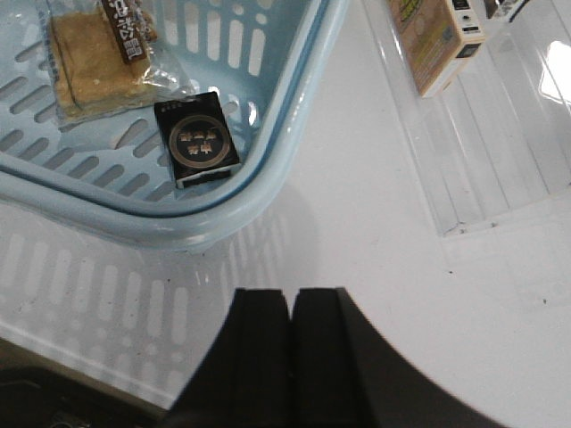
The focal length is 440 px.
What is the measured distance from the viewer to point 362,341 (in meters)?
0.087

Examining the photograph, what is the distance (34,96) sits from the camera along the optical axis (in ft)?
1.274

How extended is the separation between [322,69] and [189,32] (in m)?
0.203

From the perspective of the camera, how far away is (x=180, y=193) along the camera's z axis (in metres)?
0.376

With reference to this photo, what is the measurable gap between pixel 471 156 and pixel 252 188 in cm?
32.1

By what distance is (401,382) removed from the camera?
75 mm

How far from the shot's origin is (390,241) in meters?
0.396

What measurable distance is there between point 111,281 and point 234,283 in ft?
0.318

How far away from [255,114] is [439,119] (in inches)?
7.37

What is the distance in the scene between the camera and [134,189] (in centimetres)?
37.2

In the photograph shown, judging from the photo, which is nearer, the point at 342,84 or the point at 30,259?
the point at 30,259

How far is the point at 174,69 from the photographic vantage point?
390 millimetres

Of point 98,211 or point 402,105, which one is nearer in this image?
point 98,211

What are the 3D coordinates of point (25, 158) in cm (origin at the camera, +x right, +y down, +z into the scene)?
(-21.4, -3.8, 36.9)

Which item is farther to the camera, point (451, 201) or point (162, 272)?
point (451, 201)

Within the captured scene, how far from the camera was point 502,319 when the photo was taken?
15.18 inches

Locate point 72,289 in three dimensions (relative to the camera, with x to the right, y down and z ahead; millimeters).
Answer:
(-163, 67, 344)
